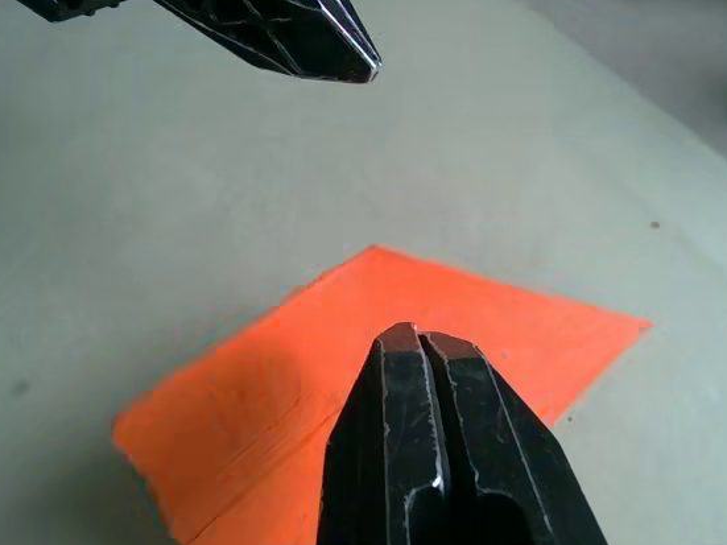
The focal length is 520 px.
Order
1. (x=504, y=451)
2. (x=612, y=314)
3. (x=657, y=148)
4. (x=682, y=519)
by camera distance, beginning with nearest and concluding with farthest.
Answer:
(x=504, y=451)
(x=682, y=519)
(x=612, y=314)
(x=657, y=148)

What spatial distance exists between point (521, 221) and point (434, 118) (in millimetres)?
63

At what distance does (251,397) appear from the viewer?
15.3 cm

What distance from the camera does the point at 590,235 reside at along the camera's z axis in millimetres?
187

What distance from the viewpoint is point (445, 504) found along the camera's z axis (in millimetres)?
59

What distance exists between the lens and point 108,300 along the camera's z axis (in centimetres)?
16.8

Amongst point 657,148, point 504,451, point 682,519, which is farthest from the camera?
point 657,148

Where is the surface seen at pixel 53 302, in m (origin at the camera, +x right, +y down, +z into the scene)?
(-0.098, 0.010, 0.166)

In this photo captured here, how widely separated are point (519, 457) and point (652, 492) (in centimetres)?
10.5

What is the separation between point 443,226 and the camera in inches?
7.43

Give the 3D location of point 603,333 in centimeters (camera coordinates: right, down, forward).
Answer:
(7.9, 2.0, 16.6)

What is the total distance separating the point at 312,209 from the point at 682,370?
5.37 inches

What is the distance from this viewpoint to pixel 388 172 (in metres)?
0.203

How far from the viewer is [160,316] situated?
0.165 metres

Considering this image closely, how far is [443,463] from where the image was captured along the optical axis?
62 mm

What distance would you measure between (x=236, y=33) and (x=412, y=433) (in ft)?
0.350

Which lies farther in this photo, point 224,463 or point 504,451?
point 224,463

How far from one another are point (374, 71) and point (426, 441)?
9.7cm

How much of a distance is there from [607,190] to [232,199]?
14.5 centimetres

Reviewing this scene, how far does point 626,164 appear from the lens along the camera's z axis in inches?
8.27

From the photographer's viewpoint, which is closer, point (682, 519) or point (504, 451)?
point (504, 451)

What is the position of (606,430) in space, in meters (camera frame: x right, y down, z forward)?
(0.072, 0.047, 0.147)

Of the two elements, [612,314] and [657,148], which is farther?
[657,148]
